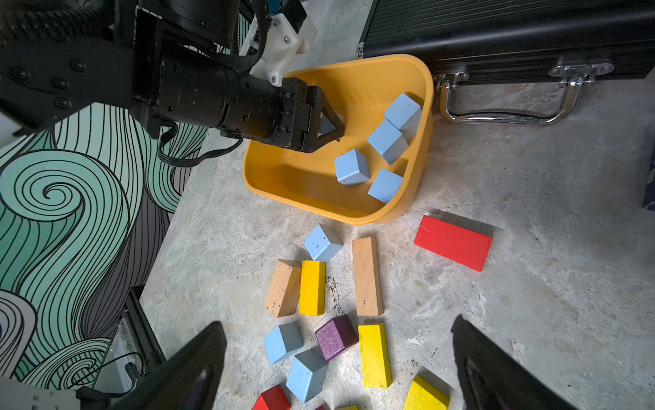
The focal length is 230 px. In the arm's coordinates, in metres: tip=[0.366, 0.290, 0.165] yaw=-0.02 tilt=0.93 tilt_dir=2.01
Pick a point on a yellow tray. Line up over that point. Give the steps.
Yellow tray: at (284, 177)
Spot straight below the gripper: (419, 309)
Gap right in the picture ≈ -0.187 m
Gap up in the picture ≈ 0.174 m
Picture right, in the arm's axes = (cos(yaw), sin(yaw)) = (cos(-0.02), sin(-0.02)) = (1.000, -0.020)
Picture up, in the arm's axes = (-sin(yaw), cos(yaw)) = (0.020, 1.000)
Move = gap right × picture right + gap up × picture up = -0.187 × (1.000, -0.020) + 0.174 × (0.020, 1.000) = (-0.184, 0.178) m
New position = tip + move = (0.366, 0.290) + (-0.184, 0.178) = (0.182, 0.468) m
Length of the move = √((-0.184)² + 0.178²) = 0.256 m
Lined up to begin with (within 0.02 m)? 0.256 ≥ 0.02, so no
